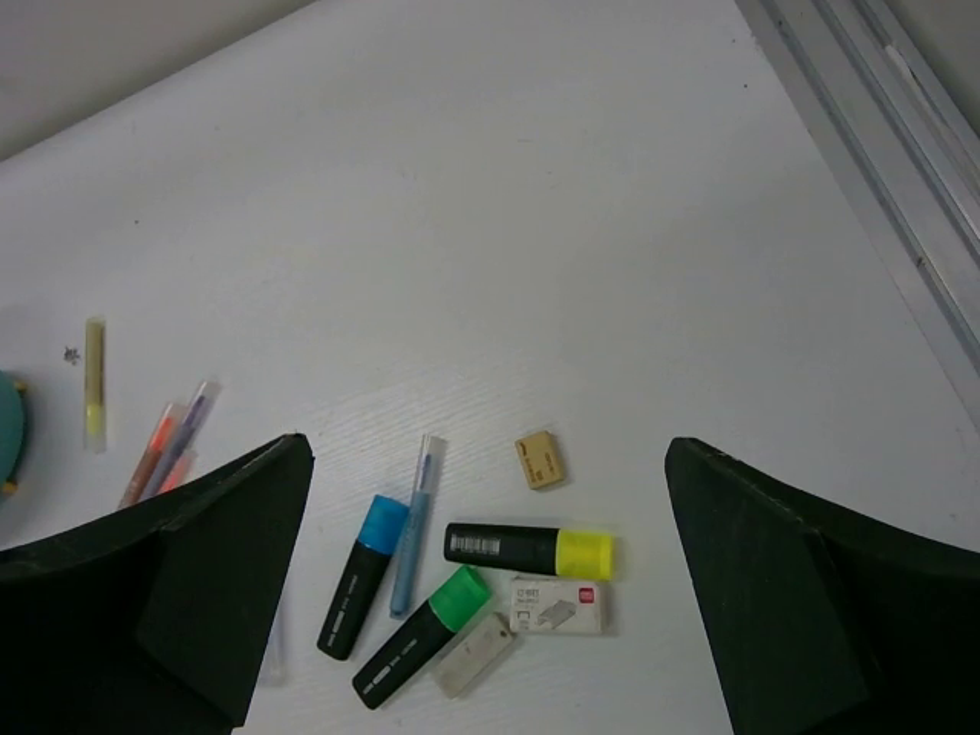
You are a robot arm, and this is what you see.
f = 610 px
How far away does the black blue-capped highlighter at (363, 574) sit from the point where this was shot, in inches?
approx. 15.2 inches
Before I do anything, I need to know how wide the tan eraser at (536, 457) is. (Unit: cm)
approx. 2.5 centimeters
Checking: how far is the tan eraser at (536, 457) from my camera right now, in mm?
approx. 377 millimeters
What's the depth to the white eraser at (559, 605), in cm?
approx. 34.7 centimeters
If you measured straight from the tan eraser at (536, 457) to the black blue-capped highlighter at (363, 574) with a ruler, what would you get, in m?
approx. 0.134 meters
